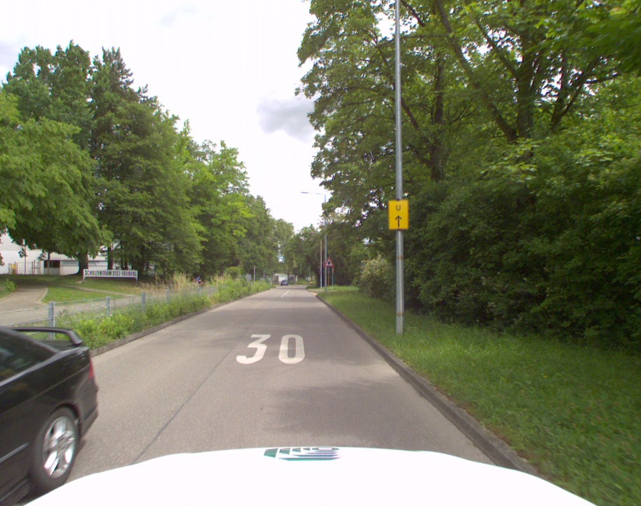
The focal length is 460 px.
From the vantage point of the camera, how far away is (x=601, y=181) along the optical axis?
635 centimetres

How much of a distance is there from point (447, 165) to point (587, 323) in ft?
28.3

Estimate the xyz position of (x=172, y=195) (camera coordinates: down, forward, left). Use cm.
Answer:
(-428, 3476, 1138)

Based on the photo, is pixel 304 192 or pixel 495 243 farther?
pixel 304 192

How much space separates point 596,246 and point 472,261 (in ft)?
8.45

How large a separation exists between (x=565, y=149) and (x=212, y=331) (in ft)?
30.2

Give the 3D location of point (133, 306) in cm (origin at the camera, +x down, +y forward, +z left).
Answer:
(150, 1275, 535)

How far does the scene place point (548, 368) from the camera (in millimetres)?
5832

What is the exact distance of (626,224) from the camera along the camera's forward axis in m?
6.81

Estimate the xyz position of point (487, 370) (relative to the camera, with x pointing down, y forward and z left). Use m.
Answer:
(1.44, 5.75, -2.04)

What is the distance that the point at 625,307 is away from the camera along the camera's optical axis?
7545mm

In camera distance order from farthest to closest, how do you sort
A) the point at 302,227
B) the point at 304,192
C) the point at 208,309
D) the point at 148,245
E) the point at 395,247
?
the point at 302,227
the point at 304,192
the point at 148,245
the point at 208,309
the point at 395,247

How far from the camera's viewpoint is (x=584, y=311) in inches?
308

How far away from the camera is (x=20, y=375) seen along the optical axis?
287cm

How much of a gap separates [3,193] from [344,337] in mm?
18127

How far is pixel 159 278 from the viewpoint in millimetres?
41229

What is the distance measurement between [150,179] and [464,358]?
32.8 metres

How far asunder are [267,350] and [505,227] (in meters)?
5.43

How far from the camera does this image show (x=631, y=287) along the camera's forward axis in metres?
7.76

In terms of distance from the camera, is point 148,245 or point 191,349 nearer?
point 191,349

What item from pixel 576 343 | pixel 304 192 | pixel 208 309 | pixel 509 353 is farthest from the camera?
pixel 304 192

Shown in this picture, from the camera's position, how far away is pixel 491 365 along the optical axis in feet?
19.7

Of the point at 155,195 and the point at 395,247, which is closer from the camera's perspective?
the point at 395,247
